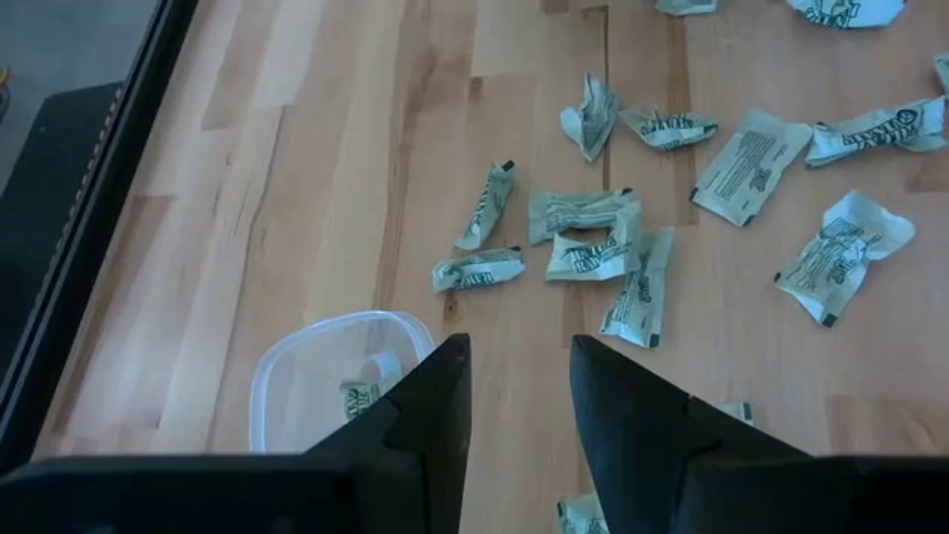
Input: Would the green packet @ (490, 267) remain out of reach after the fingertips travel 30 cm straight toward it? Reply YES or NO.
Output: NO
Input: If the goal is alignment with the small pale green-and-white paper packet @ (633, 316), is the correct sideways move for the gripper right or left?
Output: right
